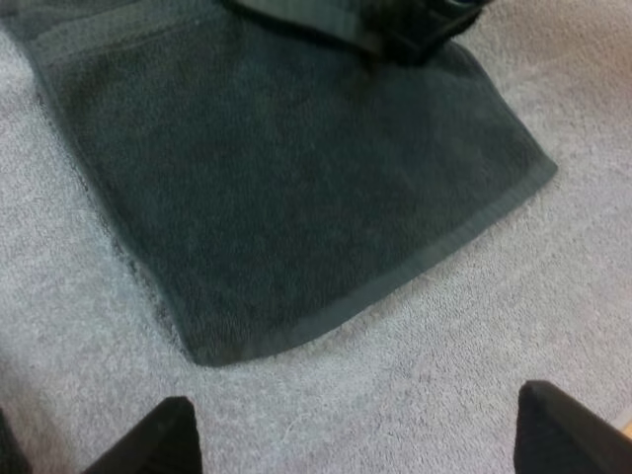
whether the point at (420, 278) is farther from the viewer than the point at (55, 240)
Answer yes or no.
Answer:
yes
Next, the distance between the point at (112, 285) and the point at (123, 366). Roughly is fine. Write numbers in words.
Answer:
four centimetres
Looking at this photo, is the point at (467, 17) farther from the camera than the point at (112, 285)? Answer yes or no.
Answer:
yes
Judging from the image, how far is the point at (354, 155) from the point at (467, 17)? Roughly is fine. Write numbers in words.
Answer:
eleven centimetres
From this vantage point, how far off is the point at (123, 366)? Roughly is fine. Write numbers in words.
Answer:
twenty-seven centimetres
